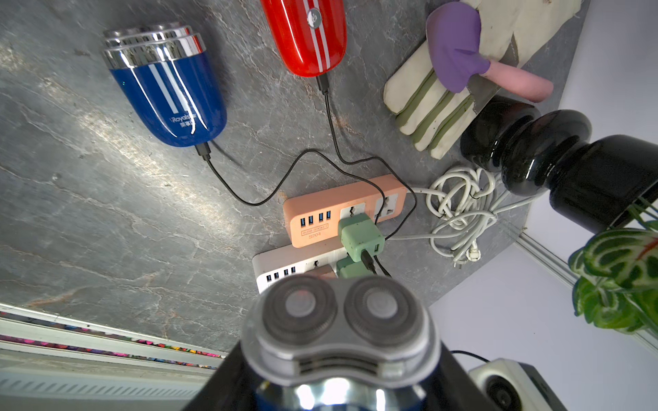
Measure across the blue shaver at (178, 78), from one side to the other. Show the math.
Physical size ≈ 5.3 cm
Edges: (127, 96), (210, 68)
Size in pixels = √((210 − 127)² + (96 − 68)²) = 88 px
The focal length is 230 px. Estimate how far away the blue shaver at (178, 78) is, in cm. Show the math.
Depth = focal length × physical size / size in pixels = 230 × 5.3 / 88 = 13.9 cm
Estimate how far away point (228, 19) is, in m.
0.164
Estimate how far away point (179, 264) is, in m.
0.258
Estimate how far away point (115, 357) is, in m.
0.299
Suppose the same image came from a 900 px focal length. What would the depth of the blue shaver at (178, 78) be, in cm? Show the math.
Depth = focal length × physical size / size in pixels = 900 × 5.3 / 88 = 54.2 cm
